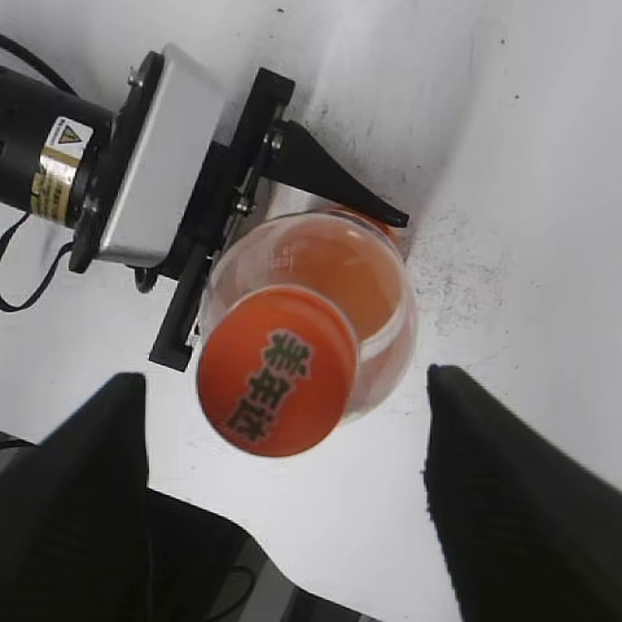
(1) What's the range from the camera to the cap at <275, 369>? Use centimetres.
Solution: 11
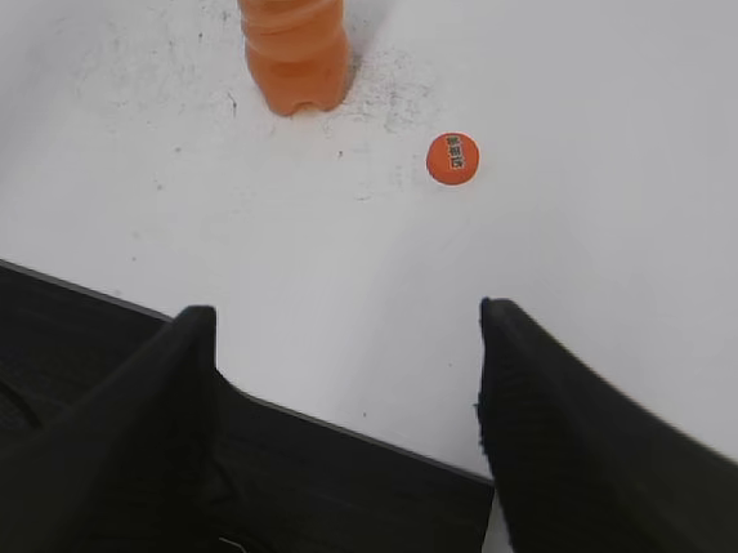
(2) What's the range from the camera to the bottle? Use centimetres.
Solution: 31
